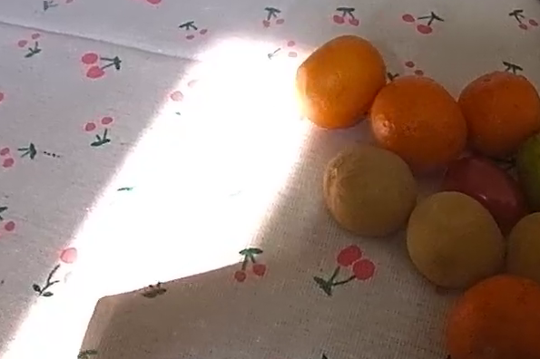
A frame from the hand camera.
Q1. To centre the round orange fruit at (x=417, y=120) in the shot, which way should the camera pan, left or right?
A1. right

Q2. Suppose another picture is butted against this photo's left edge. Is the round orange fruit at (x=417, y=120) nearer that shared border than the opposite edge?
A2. no

